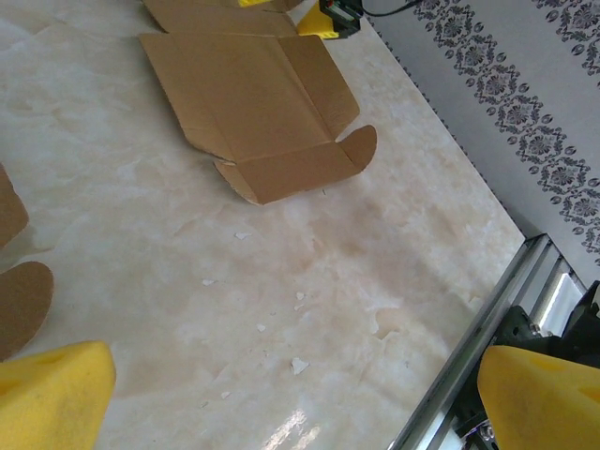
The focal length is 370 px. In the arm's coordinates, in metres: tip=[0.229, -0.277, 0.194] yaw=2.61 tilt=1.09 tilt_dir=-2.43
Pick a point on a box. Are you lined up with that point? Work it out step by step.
Box: at (261, 98)
Going straight down, the gripper lands at: (143, 410)
Offset right in the image ~ 0.055 m
Offset up in the image ~ 0.303 m
Image right, in the arm's axes = (cos(yaw), sin(yaw)) = (cos(2.61), sin(2.61)) = (-0.862, 0.507)
Image up, in the arm's axes = (-sin(yaw), cos(yaw)) = (-0.507, -0.862)
Move = offset right * image right + offset up * image up = 0.055 * (-0.862, 0.507) + 0.303 * (-0.507, -0.862) = (-0.201, -0.233) m
Goal = tip + move = (0.229, -0.277) + (-0.201, -0.233) = (0.028, -0.510) m
Distance to move = sqrt((-0.201)**2 + (-0.233)**2) = 0.308 m
Lined up (within 0.02 m)? 0.308 >= 0.02, so no
